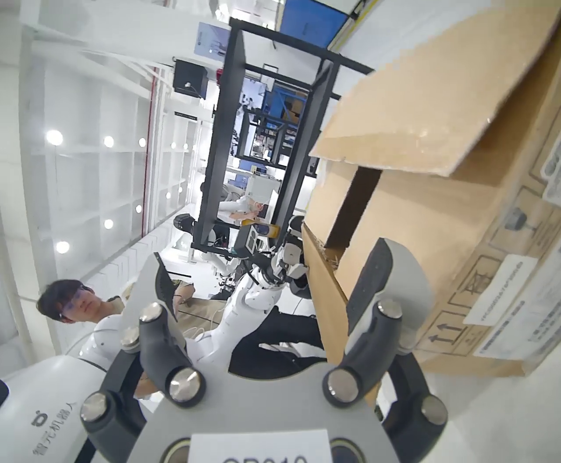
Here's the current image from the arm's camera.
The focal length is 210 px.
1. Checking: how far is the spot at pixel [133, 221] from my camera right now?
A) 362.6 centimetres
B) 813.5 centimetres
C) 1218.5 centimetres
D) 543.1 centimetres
D
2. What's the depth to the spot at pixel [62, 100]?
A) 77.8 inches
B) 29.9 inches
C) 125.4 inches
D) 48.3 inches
C
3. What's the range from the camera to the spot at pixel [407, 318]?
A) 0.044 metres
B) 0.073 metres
B
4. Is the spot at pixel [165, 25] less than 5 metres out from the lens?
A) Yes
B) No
A
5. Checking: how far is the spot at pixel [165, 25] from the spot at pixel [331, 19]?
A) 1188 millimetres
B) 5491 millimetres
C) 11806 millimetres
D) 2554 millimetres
D
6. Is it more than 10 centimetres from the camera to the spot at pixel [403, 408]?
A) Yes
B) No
B
